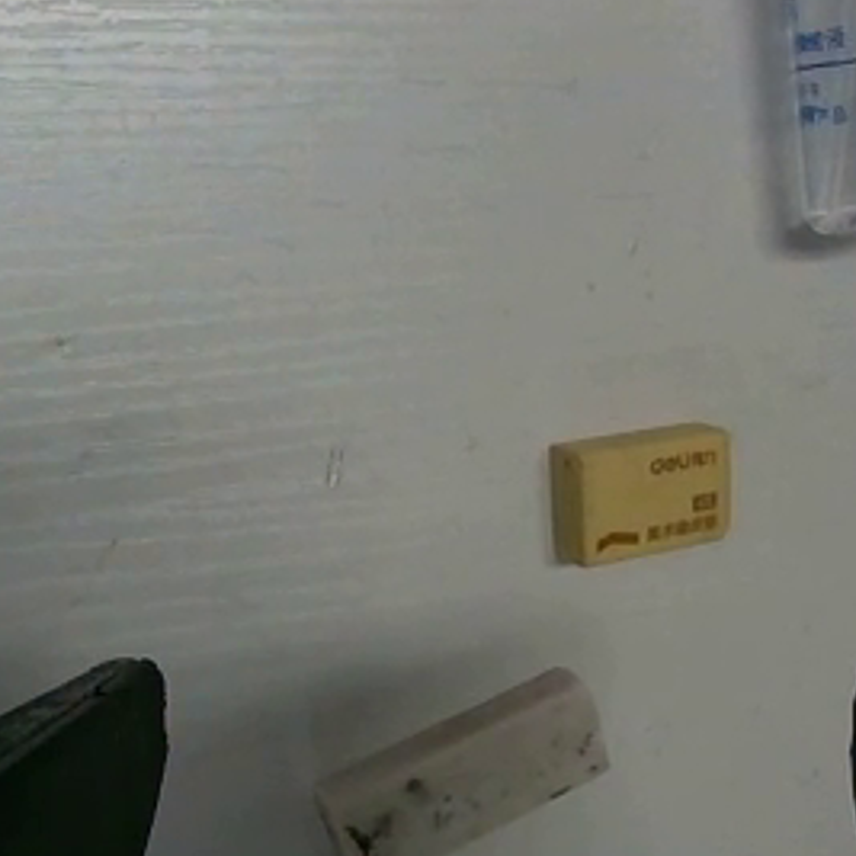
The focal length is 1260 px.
Q: Grasp planning: width of the white eraser at (524, 748)? Measure in inches. Tell me briefly.
A: The white eraser at (524, 748) measures 0.9 inches across.
Q: In this picture, how far from the camera is the white eraser at (524, 748)? Measure in inches. Tell me briefly.
A: In this image, the depth of the white eraser at (524, 748) is roughly 9.3 inches.
Q: What does the white eraser at (524, 748) measure lengthwise? Measure in inches. Tell me briefly.
A: The estimated length of the white eraser at (524, 748) is 2.2 inches.
